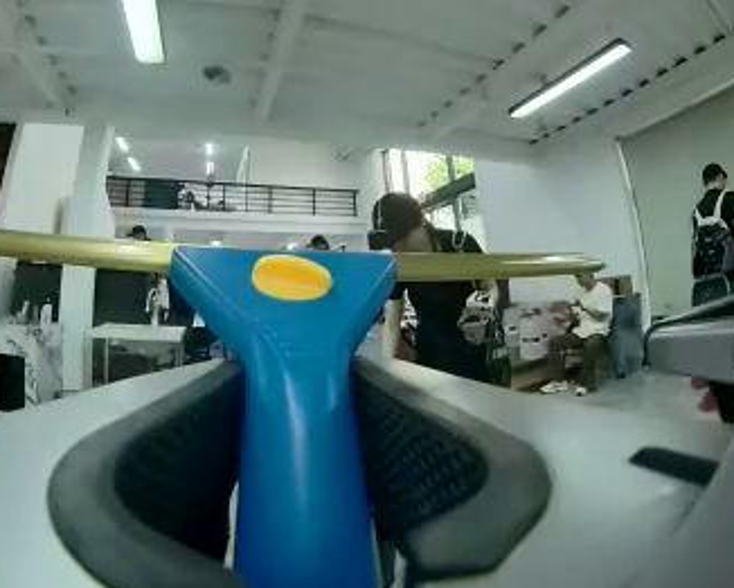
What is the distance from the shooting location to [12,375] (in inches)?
72.81

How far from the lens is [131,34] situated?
4.422 ft

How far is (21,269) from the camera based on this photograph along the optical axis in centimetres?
233.5

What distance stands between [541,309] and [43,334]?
528.4 cm

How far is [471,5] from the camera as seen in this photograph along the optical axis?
191.4cm

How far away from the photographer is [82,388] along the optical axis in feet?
8.002

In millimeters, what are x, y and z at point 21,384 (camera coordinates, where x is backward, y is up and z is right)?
(-1879, -903, -2510)

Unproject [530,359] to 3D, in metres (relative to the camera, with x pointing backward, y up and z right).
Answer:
(-4.367, -0.863, 2.018)

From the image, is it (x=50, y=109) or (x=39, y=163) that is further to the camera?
(x=39, y=163)

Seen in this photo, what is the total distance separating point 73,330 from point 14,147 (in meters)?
2.111

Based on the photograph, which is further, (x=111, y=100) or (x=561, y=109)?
(x=561, y=109)

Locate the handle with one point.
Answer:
(296, 456)

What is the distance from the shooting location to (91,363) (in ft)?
8.414

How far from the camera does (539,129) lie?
13.899ft

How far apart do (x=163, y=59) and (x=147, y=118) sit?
126.7 cm

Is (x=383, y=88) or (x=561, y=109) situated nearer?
(x=383, y=88)

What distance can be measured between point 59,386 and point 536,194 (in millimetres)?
6145

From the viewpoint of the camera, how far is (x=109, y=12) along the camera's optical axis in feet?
4.606
